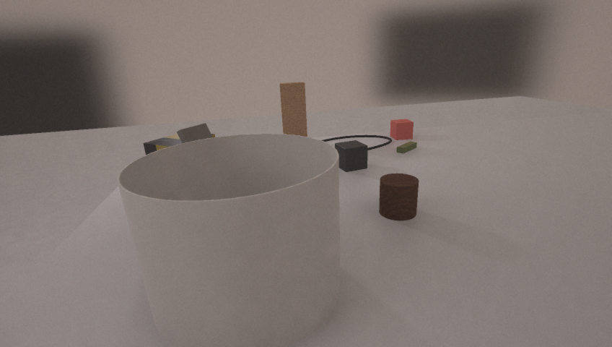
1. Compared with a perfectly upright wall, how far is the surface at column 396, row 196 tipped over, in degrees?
0
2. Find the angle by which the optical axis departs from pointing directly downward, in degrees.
70
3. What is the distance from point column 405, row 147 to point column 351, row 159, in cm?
18
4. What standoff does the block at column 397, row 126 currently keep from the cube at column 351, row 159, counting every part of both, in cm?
21
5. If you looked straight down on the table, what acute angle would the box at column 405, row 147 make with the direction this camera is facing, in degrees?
46
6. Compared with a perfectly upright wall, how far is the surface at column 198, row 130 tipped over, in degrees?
25
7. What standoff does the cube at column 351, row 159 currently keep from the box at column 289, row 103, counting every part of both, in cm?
18
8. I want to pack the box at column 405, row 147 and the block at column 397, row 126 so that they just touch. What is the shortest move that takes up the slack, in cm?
7
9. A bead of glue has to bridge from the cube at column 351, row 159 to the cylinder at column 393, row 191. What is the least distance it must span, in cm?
16
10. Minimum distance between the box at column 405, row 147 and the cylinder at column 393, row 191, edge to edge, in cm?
27
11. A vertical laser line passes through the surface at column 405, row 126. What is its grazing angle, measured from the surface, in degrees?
1
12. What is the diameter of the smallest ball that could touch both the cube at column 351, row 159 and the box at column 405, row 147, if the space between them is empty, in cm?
12
